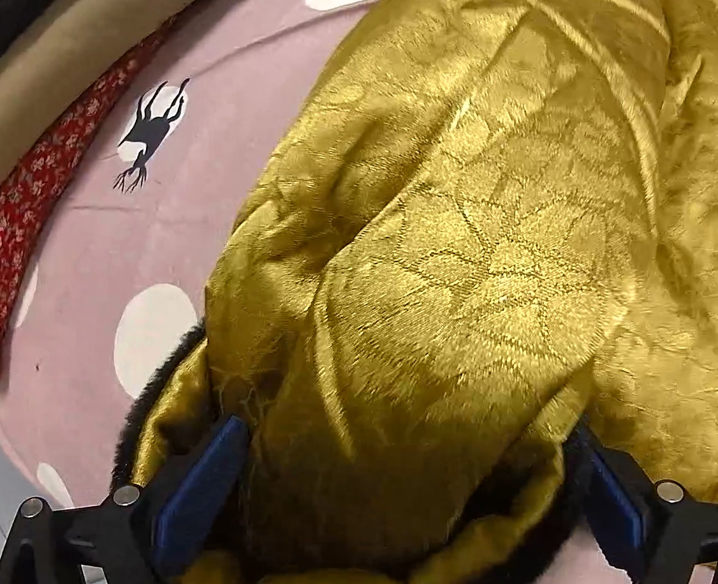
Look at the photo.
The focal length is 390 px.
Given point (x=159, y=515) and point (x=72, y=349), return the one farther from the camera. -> Point (x=72, y=349).
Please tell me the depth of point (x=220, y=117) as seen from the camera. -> 22.4 centimetres.
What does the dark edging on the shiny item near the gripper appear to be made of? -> It appears to be made of a soft, fuzzy material resembling plush or faux fur.
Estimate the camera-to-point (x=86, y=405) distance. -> 20.3 centimetres.
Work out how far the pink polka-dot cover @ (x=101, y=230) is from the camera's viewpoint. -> 23.0 centimetres.
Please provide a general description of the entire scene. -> A shiny, gold-coloured patterned fabric item with dark, fuzzy edging lies on a pink surface decorated with white spots and a dark deer-like figure. Two dark gripper fingers with blue pads reach in from the bottom of the view, close to the item. Red patterned fabric and a beige item are partly visible at the upper left.
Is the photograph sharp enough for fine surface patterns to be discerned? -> Yes, the image is reasonably clear, and fine surface patterns can be discerned.
